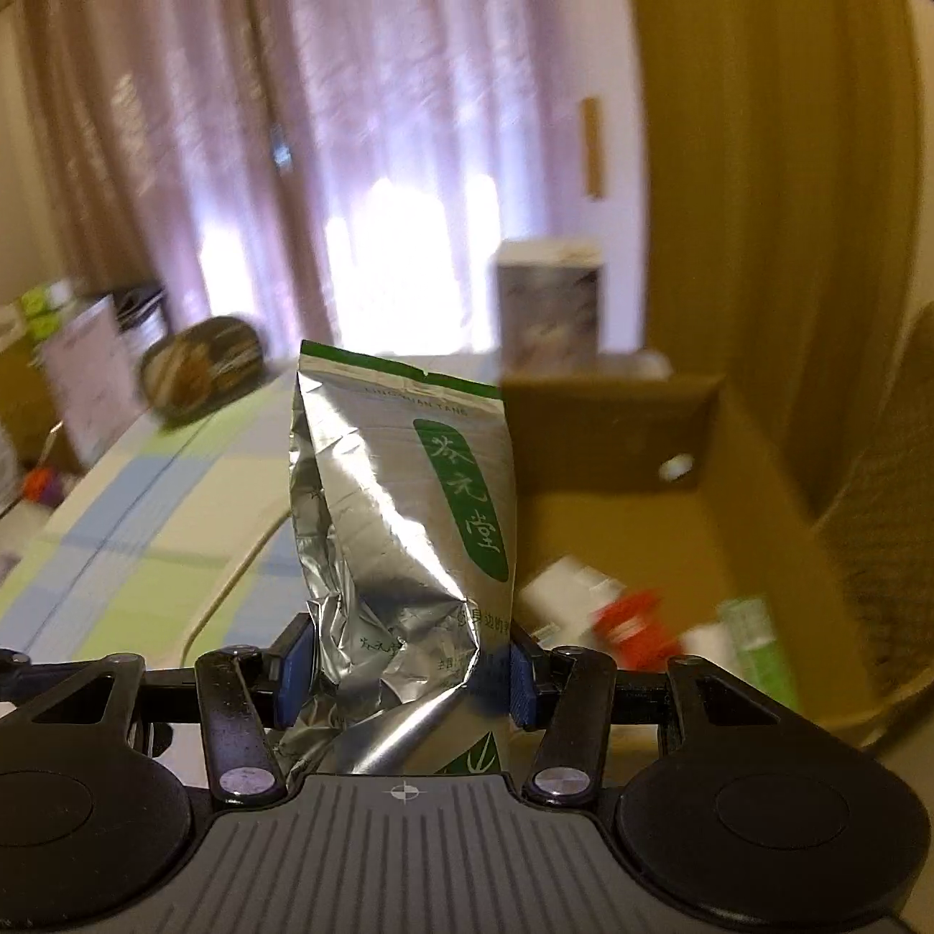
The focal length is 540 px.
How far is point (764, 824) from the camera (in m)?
0.04
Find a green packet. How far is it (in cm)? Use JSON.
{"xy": [758, 647], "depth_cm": 28.6}
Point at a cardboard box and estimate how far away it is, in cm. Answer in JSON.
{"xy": [636, 460], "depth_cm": 47.7}
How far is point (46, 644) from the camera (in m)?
0.44
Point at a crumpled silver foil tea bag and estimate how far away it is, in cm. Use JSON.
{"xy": [406, 532], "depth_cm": 12.8}
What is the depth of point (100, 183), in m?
1.46
